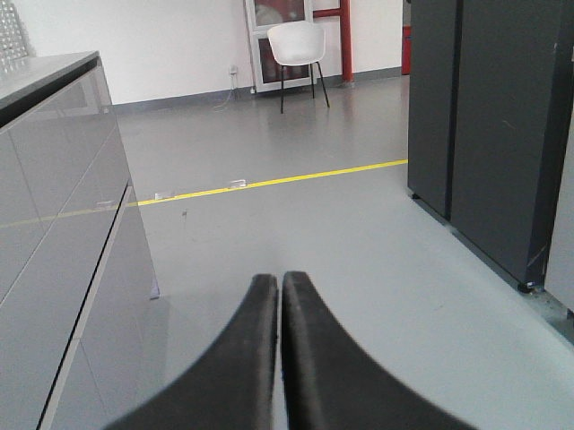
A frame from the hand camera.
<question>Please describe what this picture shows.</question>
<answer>The picture shows an indoor space with a smooth grey floor crossed by a yellow line, a white chair near the far wall, large panelled units on either side, and a dark gripper at the bottom edge.</answer>
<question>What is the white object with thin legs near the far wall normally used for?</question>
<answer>It is normally used for sitting.</answer>
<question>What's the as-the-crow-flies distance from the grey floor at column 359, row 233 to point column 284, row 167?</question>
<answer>Close to 0.97 m.</answer>
